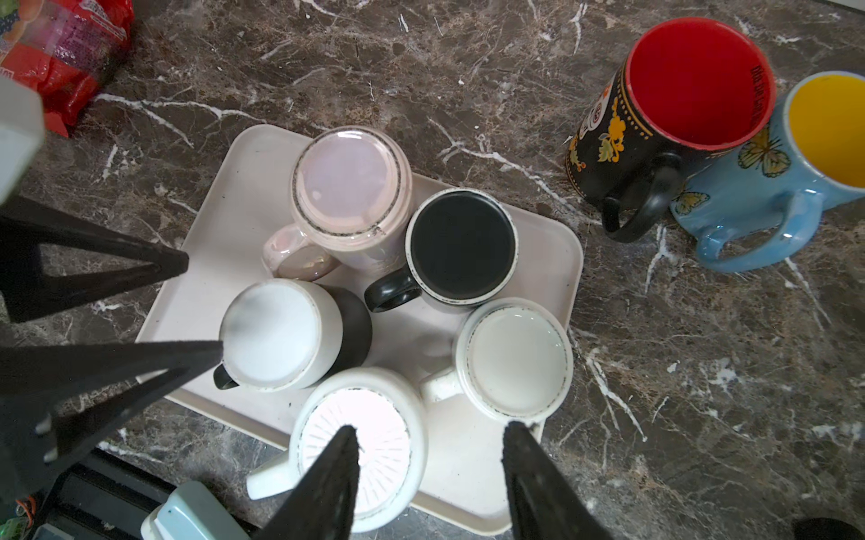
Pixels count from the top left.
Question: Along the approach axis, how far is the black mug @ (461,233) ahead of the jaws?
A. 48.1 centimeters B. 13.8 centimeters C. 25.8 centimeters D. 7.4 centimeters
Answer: B.

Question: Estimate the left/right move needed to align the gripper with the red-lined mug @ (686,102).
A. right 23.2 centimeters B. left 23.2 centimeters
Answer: A.

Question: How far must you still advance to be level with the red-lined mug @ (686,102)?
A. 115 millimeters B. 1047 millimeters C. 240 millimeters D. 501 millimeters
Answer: C.

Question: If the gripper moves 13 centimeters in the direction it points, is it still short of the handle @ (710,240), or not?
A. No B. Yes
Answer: B.

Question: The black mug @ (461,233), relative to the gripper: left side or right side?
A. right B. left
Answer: A.

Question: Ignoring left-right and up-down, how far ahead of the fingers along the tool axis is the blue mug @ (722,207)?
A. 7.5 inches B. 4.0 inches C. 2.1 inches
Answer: A.

